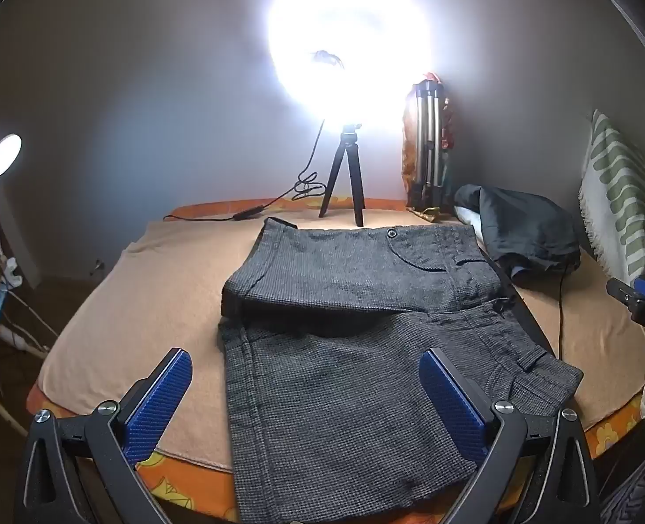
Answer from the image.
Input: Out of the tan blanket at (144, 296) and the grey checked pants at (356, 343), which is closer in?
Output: The grey checked pants.
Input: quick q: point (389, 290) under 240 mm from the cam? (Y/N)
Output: N.
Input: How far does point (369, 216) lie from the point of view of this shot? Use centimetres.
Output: Around 55.3 cm.
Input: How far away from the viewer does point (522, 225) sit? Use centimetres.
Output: Around 41.7 cm.
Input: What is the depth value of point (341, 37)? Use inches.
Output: Around 16.1 in.
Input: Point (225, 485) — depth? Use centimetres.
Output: Around 16.6 cm.
